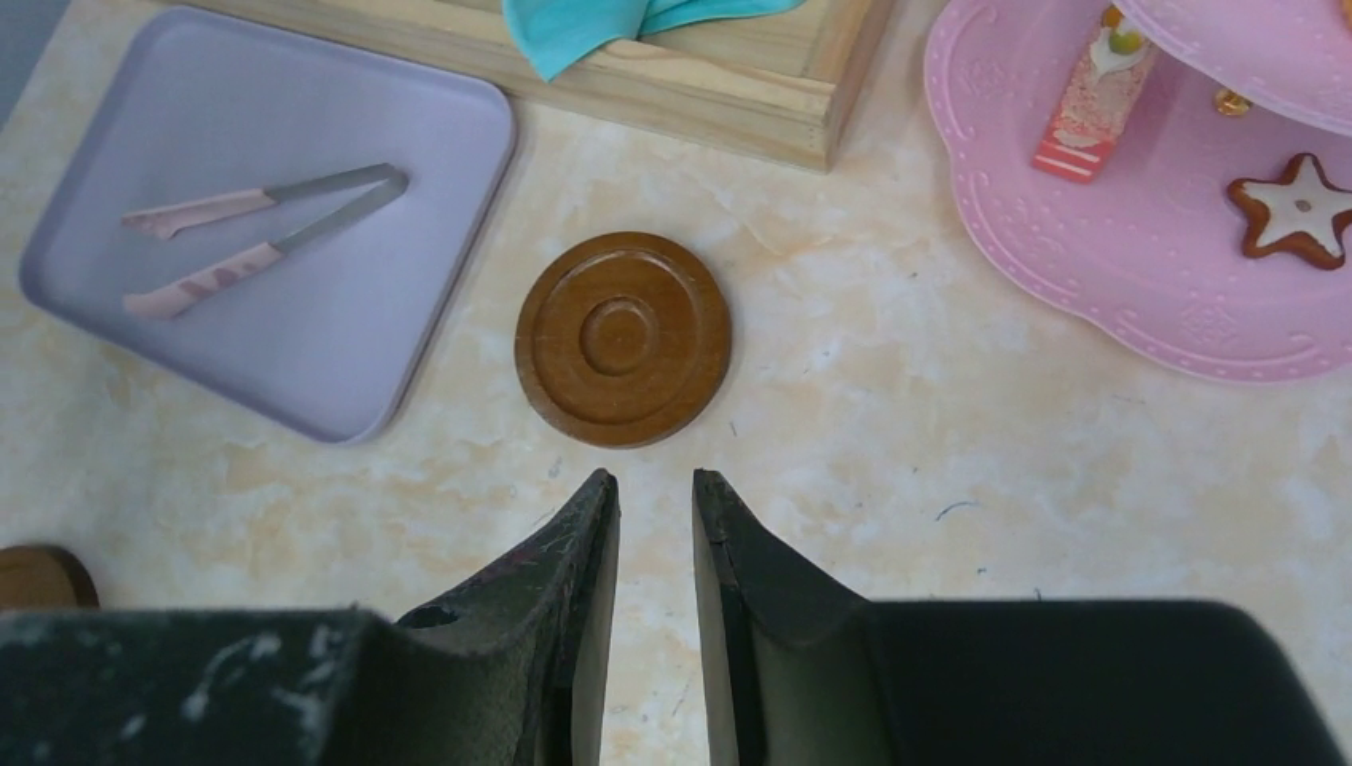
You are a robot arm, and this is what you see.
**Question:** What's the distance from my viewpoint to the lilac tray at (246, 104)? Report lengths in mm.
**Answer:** 440 mm

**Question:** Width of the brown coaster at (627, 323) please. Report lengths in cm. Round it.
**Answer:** 11 cm

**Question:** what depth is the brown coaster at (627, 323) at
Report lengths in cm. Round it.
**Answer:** 34 cm

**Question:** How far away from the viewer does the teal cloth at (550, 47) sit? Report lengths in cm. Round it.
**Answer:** 32 cm

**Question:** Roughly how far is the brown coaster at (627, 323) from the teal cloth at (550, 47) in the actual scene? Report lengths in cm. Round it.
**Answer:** 14 cm

